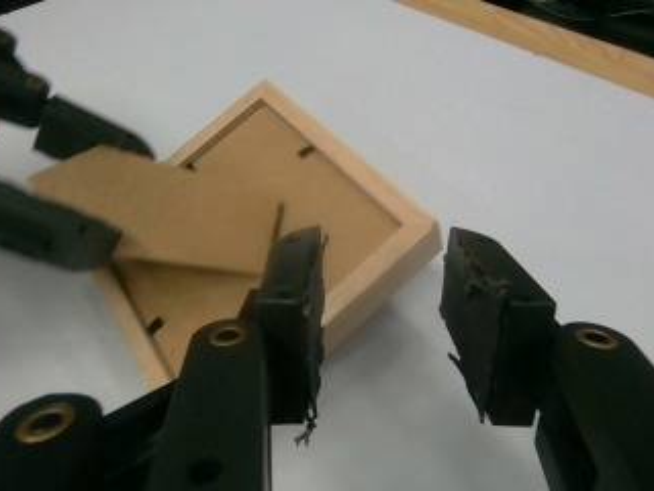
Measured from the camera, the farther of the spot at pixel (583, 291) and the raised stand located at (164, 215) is the spot at pixel (583, 291).
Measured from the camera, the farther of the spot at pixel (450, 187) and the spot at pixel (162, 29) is the spot at pixel (162, 29).
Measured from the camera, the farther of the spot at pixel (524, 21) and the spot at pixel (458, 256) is the spot at pixel (524, 21).
